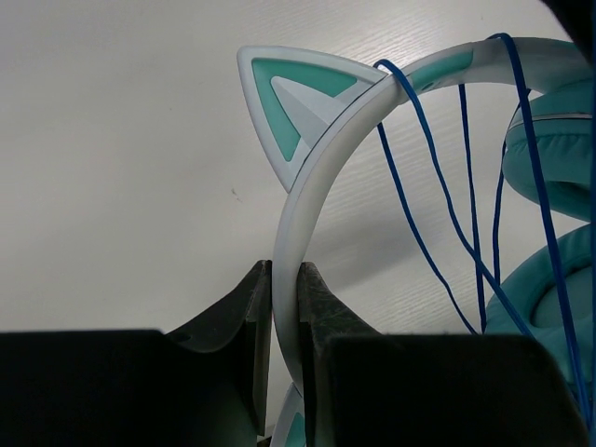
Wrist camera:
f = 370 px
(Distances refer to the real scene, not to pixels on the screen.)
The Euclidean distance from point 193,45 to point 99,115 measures 0.096 metres.
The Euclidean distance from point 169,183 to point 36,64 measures 0.147 metres.
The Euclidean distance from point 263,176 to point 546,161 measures 0.203 metres.
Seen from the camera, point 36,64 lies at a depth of 0.296 metres.
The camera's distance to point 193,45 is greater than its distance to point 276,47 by 0.169 metres.
